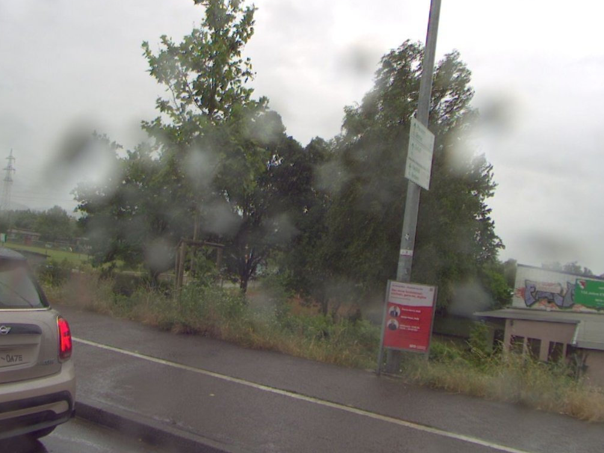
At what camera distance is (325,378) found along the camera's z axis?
7.54 metres

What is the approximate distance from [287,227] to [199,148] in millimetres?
28359

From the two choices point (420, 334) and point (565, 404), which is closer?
point (565, 404)

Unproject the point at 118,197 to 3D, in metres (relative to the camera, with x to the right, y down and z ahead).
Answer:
(-13.31, -2.11, 41.86)

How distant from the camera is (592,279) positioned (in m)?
52.2

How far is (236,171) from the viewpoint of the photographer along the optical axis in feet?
36.3

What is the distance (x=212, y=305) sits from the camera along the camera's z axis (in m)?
9.40

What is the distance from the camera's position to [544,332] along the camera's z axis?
36.1 meters

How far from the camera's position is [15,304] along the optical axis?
3.63 metres

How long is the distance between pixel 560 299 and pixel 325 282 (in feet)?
77.6

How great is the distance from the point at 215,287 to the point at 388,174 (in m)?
23.4

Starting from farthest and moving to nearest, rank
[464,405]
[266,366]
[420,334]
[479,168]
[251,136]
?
[479,168], [251,136], [420,334], [266,366], [464,405]

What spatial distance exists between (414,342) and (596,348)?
11682 mm

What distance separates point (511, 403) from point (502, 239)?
47990mm

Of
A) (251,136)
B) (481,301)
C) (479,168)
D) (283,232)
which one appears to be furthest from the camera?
(481,301)

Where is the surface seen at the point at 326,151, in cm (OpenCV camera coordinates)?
(156, -475, 4037)

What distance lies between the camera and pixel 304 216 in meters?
39.6

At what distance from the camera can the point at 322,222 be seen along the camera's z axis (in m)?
38.3

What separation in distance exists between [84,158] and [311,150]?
56.0ft

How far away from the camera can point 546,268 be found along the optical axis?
6447cm

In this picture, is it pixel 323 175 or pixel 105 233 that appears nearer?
pixel 323 175

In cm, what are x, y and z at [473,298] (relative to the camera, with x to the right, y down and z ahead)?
(1471, 604, 5350)

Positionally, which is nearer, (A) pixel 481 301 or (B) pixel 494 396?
(B) pixel 494 396
